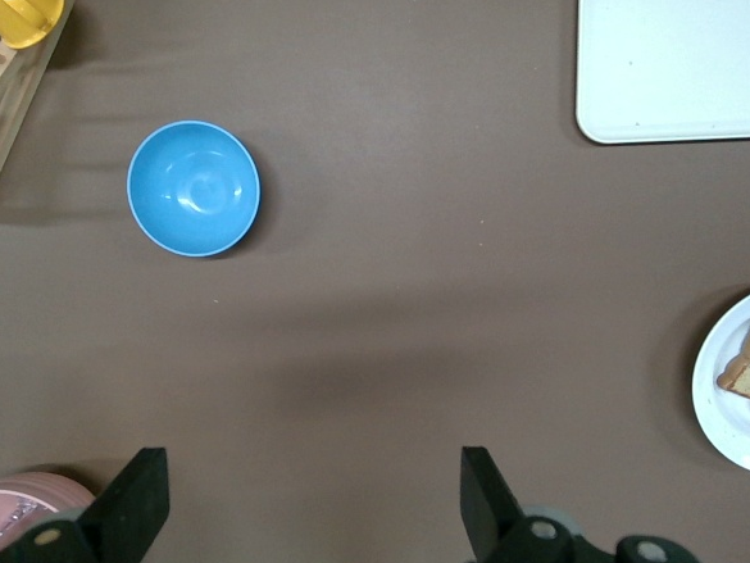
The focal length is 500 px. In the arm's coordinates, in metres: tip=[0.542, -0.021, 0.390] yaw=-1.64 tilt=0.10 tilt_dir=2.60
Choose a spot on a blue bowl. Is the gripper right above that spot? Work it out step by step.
Blue bowl: at (194, 186)
Going straight down, the gripper lands at: (354, 263)
Error right in the picture ≈ -0.171 m
Error up in the picture ≈ 0.088 m
Picture right, in the arm's axes = (cos(yaw), sin(yaw)) = (cos(-1.64), sin(-1.64)) = (-0.069, -0.998)
Picture up, in the arm's axes = (-sin(yaw), cos(yaw)) = (0.998, -0.069)
Move = error right * picture right + error up * picture up = -0.171 * (-0.069, -0.998) + 0.088 * (0.998, -0.069) = (0.100, 0.165) m
Goal = tip + move = (0.542, -0.021) + (0.100, 0.165) = (0.642, 0.144) m
Length of the move = sqrt(0.100^2 + 0.165^2) = 0.193 m
Lined up (within 0.02 m)? 0.193 >= 0.02, so no
